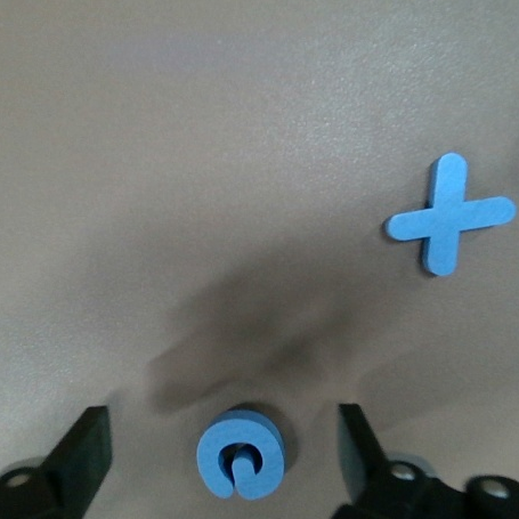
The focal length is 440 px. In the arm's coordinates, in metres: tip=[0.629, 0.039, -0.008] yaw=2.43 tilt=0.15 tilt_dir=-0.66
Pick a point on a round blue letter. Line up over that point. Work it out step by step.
Round blue letter: at (241, 453)
Where the gripper would land: (224, 416)
Offset right in the image ≈ 0.007 m
Offset up in the image ≈ -0.010 m
Image right, in the arm's axes = (cos(yaw), sin(yaw)) = (cos(2.43), sin(2.43)) = (-0.757, 0.653)
Image up, in the arm's axes = (-sin(yaw), cos(yaw)) = (-0.653, -0.757)
Move = offset right × image right + offset up × image up = 0.007 × (-0.757, 0.653) + (-0.010) × (-0.653, -0.757) = (0.001, 0.012) m
New position = tip + move = (0.629, 0.039) + (0.001, 0.012) = (0.630, 0.051) m
Length of the move = √(0.001² + 0.012²) = 0.012 m
Lined up already (within 0.02 m)? 0.012 < 0.02, so yes
